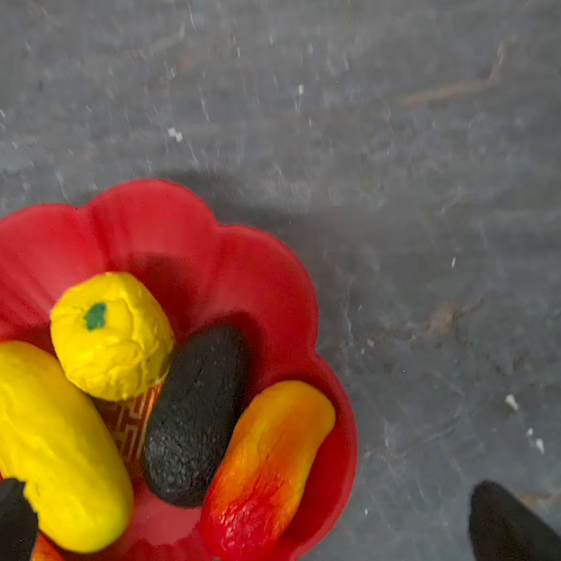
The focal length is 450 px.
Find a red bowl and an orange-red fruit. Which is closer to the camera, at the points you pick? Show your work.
Red bowl: pixel (218, 271), depth ~ 27.7 cm
Orange-red fruit: pixel (289, 418), depth ~ 21.3 cm
Depths: 21.3 < 27.7
Closer to the camera: orange-red fruit
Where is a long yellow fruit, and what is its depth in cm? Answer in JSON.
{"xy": [45, 432], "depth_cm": 21.9}
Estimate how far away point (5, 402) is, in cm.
22.6
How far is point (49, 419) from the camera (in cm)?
22.2
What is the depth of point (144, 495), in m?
0.25
